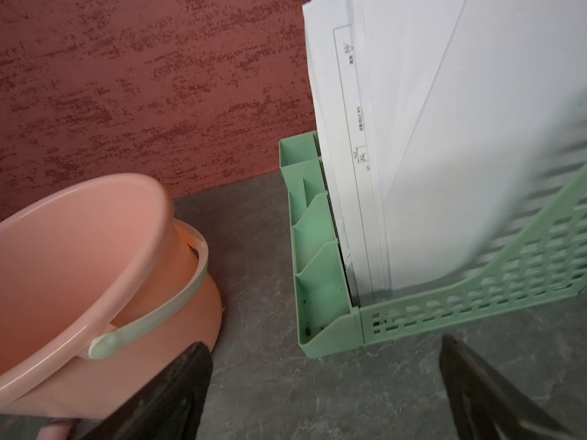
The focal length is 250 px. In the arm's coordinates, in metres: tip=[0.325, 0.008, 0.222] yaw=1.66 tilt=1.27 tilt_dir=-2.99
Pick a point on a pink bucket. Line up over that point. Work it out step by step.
Pink bucket: pixel (51, 364)
Spot straight below the gripper: (366, 435)
Gap right in the picture ~ -0.173 m
Gap up in the picture ~ 0.014 m
Picture right, in the arm's axes = (cos(yaw), sin(yaw)) = (cos(1.66), sin(1.66)) = (-0.089, 0.996)
Picture up, in the arm's axes = (-sin(yaw), cos(yaw)) = (-0.996, -0.089)
Move = gap right * picture right + gap up * picture up = -0.173 * (-0.089, 0.996) + 0.014 * (-0.996, -0.089) = (0.001, -0.174) m
Goal = tip + move = (0.325, 0.008) + (0.001, -0.174) = (0.326, -0.166) m
Length of the move = sqrt(0.001**2 + (-0.174)**2) = 0.174 m
Lined up before moving (within 0.02 m)? 0.174 >= 0.02, so no
